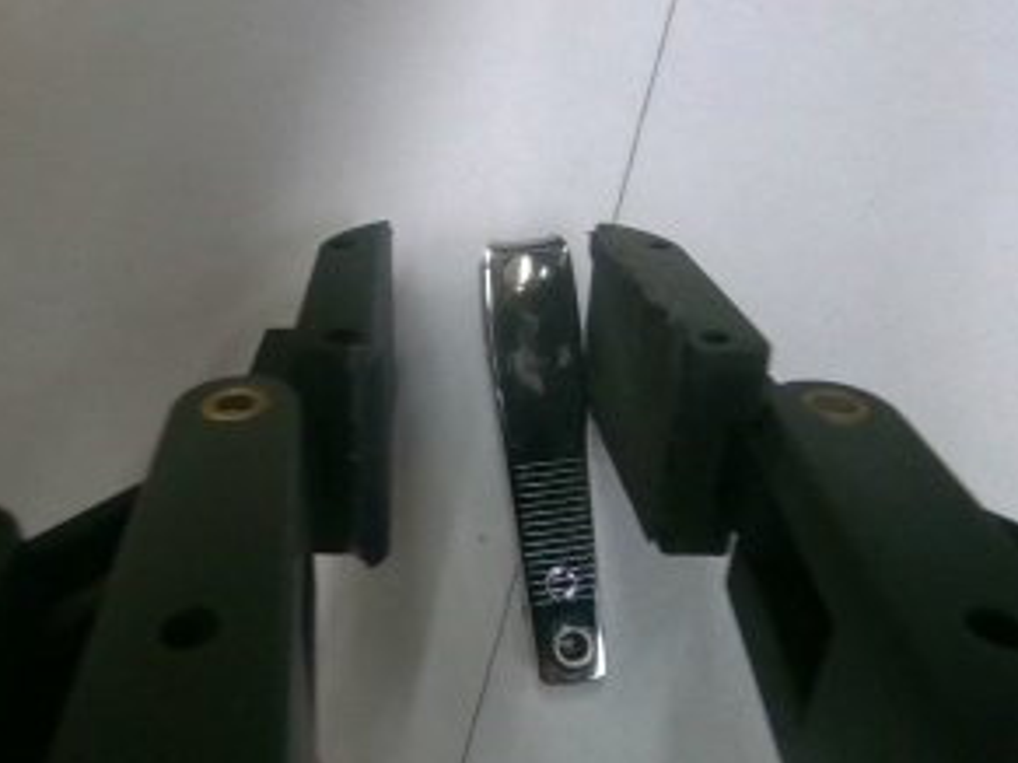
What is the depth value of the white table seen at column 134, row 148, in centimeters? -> It's roughly 11.4 cm from the lens.
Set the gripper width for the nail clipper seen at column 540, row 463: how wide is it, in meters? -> 0.010 m or so.
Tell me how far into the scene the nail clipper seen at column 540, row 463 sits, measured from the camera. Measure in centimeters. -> The camera is 9.8 cm from the nail clipper seen at column 540, row 463.
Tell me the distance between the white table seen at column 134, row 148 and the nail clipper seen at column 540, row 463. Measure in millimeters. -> Somewhere around 76 mm.
